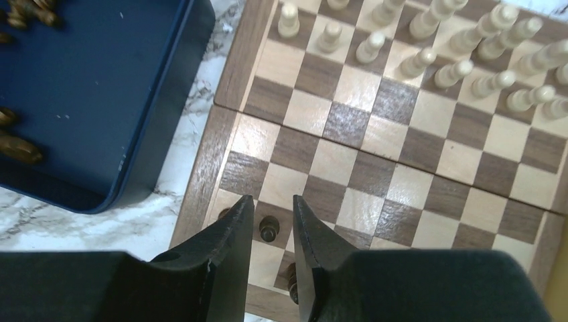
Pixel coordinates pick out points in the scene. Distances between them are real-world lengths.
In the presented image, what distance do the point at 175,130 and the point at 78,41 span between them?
108 mm

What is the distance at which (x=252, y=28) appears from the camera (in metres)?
0.217

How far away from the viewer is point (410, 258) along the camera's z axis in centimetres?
3.3

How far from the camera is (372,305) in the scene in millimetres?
31

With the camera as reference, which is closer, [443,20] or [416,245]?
[443,20]

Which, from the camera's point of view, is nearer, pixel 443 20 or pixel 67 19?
pixel 443 20

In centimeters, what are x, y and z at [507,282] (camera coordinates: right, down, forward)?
(2.4, 1.3, 3.2)

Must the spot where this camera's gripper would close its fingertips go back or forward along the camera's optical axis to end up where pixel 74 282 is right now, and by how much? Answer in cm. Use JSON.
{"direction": "back", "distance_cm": 11.8}

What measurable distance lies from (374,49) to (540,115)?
0.474 feet

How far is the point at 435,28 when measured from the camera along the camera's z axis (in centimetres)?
20.9

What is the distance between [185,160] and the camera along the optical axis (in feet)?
0.793

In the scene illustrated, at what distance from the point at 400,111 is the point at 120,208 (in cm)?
23.9

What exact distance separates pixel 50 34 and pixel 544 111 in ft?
1.312

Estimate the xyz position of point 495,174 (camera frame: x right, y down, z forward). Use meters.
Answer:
(0.161, 0.008, 0.222)

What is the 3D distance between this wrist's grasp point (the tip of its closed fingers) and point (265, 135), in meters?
0.080

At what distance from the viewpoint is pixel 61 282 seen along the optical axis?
32mm

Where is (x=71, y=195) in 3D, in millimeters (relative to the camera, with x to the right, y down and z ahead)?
(-156, 23, 208)

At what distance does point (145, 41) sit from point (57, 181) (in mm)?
133

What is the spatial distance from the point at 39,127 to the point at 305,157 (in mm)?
221

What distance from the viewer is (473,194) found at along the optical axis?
222 mm

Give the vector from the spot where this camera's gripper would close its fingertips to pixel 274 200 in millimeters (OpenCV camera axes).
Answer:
(-2, 9, 69)

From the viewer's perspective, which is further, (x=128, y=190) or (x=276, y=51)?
(x=276, y=51)

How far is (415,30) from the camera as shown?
0.214 metres

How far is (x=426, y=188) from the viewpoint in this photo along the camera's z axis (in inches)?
8.69

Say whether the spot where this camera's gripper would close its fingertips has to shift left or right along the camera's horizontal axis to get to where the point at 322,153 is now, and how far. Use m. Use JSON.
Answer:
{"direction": "right", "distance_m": 0.034}
